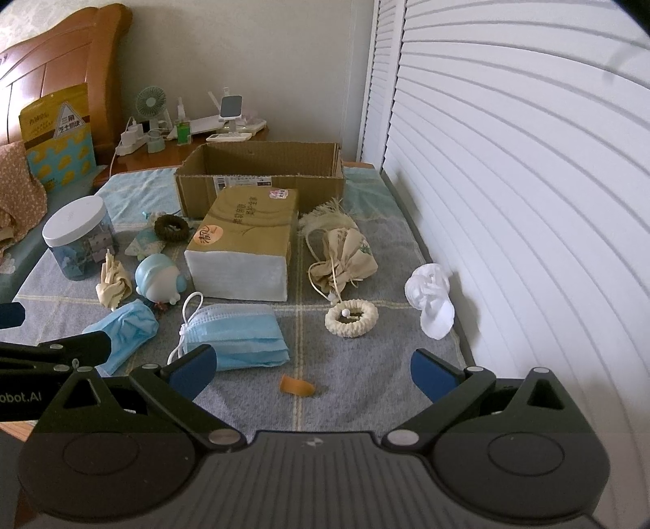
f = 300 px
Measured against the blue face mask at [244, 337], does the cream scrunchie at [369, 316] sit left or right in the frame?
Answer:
right
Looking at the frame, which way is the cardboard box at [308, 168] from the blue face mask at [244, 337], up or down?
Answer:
up
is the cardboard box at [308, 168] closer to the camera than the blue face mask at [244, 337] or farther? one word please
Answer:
farther
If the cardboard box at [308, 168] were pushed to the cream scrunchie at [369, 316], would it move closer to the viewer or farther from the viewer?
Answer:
closer
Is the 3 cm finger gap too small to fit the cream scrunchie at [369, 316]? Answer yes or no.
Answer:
yes
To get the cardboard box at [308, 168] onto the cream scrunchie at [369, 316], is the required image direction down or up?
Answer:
down
